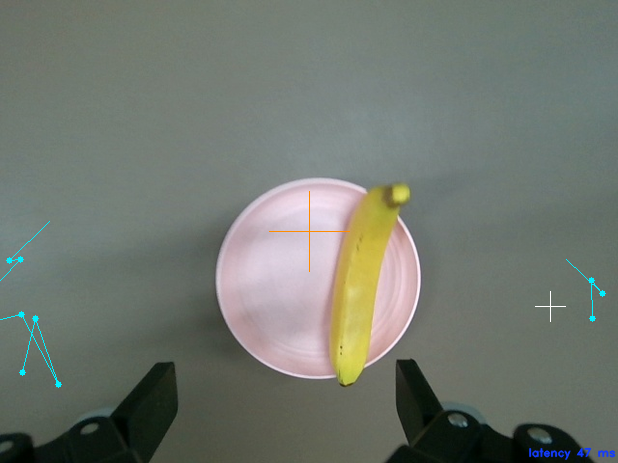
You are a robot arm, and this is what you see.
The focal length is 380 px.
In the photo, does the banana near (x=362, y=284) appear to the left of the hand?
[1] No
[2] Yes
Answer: [1]
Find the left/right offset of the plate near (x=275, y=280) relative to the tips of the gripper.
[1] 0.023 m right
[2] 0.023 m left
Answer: [2]
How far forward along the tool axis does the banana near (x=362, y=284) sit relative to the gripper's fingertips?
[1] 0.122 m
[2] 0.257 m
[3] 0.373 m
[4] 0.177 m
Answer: [4]
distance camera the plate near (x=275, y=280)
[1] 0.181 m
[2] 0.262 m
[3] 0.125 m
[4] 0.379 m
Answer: [4]
